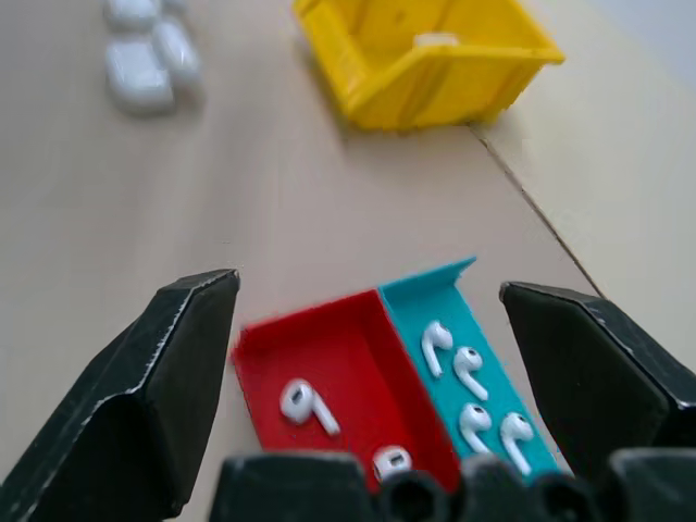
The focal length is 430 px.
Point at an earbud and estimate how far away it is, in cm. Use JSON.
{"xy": [300, 401], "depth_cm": 20.1}
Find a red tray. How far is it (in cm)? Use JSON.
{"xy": [339, 345], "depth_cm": 23.4}
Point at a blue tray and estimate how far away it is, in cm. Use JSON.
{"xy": [419, 299], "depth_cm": 26.2}
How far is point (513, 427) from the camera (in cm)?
22.5
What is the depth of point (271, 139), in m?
0.30
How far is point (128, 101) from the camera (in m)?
0.27
